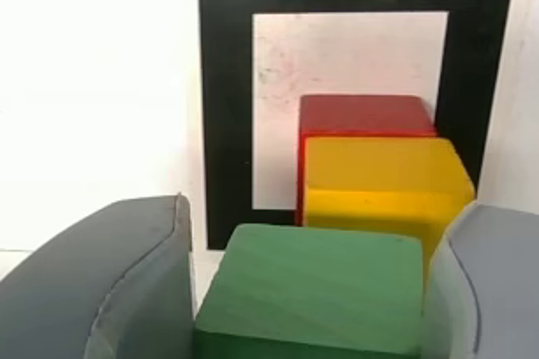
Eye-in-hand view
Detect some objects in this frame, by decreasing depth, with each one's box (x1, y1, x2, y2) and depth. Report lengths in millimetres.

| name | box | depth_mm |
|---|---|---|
| red cube | [296, 95, 437, 225] | 214 |
| yellow cube | [303, 137, 474, 267] | 162 |

